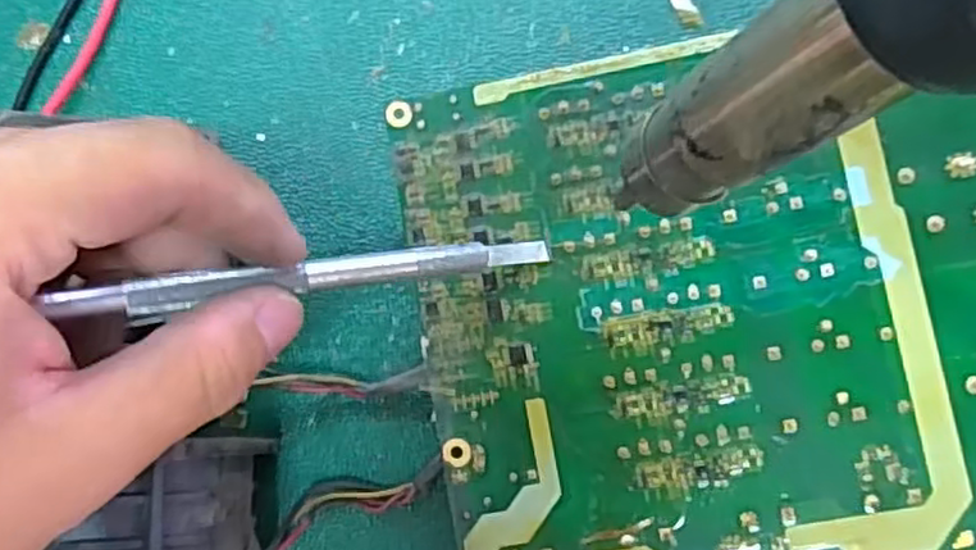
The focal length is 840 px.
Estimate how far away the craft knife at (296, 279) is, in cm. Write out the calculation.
Edge pixels: (44, 315), (549, 247)
Real span across the line of sight ≈ 12.0 cm
Span in the image = √((549 - 44)² + (315 - 247)²) = 510 px
Depth = focal length · real span / span in the image = 840 · 12.0 / 510 = 19.8 cm
